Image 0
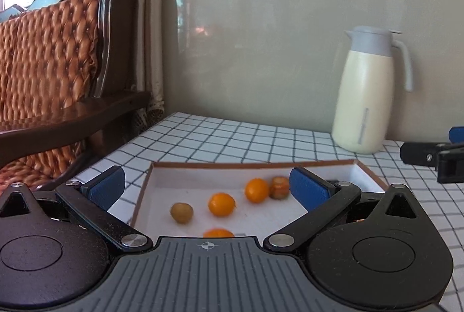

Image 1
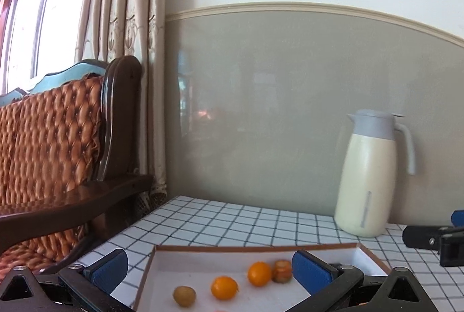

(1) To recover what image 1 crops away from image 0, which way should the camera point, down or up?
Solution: Down
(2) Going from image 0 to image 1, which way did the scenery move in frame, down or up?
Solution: Down
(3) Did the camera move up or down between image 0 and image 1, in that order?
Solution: Up
